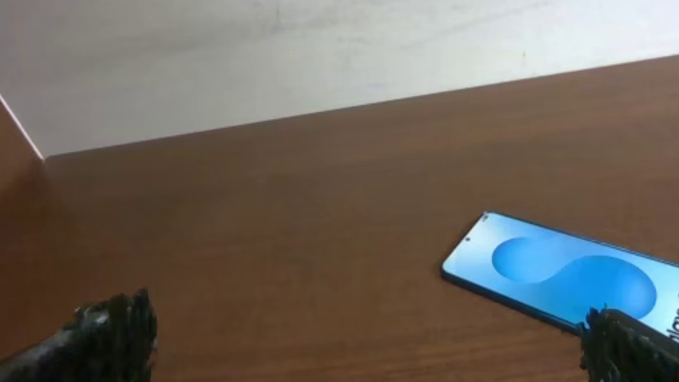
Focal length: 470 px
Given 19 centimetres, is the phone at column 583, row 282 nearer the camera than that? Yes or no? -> No
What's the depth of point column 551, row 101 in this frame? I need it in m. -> 0.521
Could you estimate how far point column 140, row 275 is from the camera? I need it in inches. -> 16.8
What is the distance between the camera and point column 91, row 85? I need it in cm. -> 65.7
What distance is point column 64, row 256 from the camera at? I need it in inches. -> 19.0
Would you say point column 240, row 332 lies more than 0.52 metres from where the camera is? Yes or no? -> No
